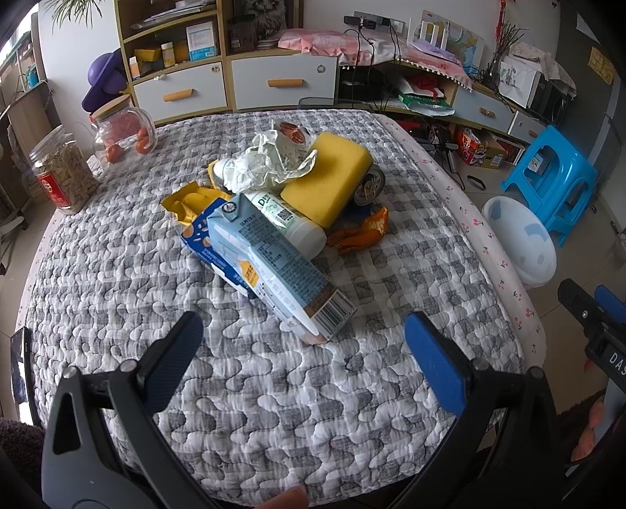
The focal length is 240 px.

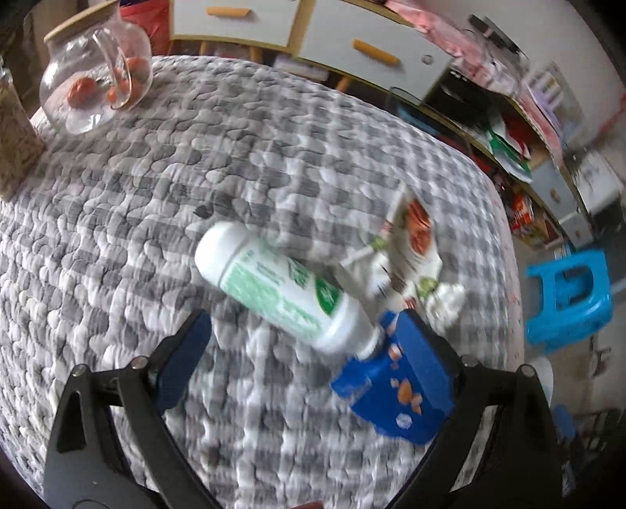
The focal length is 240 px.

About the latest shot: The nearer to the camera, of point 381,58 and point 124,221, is point 124,221.
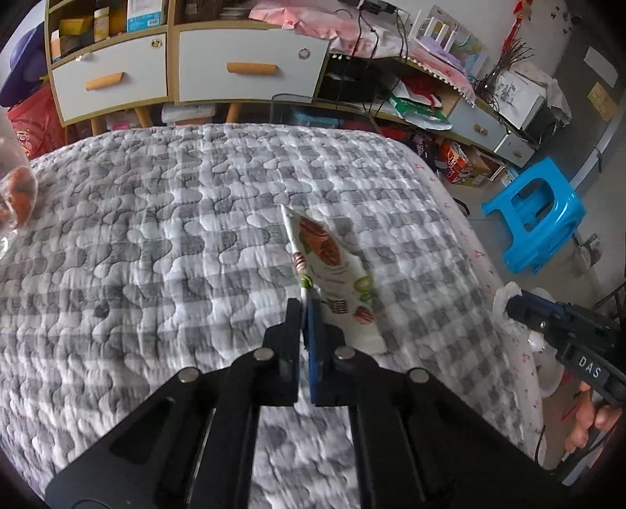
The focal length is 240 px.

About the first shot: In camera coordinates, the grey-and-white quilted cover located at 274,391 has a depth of 16.0 cm.
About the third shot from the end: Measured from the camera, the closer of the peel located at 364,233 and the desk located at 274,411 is the desk.
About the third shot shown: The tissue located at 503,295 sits 20.8 cm from the camera.
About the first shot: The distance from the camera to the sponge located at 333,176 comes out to 21.3 cm.
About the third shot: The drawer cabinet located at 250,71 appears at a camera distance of 44.7 cm.
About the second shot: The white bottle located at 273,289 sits 11.5 cm from the camera.
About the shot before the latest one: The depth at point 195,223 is 14.8 cm.
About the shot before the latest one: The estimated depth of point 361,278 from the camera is 15.3 cm.
